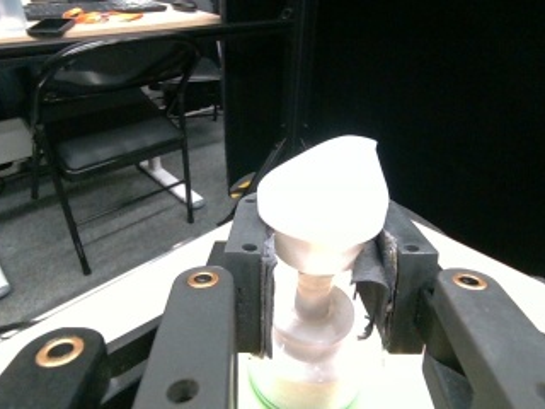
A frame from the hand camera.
For this image, determine the depth of the black chair at x=118, y=128. Reply in plain English. -> The black chair at x=118, y=128 sits 1.17m from the camera.
Depth reading at the point at x=208, y=191? Reply in plain English. -> The distance from the camera to the point at x=208, y=191 comes out to 1.68m.
Depth to the point at x=368, y=256, please. Reply in plain English. -> The point at x=368, y=256 appears at a camera distance of 0.09m.
How far away does the point at x=392, y=166 sit from the point where this was shot? Reply in plain English. -> As far as I can tell, the point at x=392, y=166 is 1.32m from the camera.
What's the as-the-crow-flies distance from the black chair at x=118, y=128 to the point at x=109, y=218? Reply in plain English. -> The black chair at x=118, y=128 and the point at x=109, y=218 are 0.47m apart.
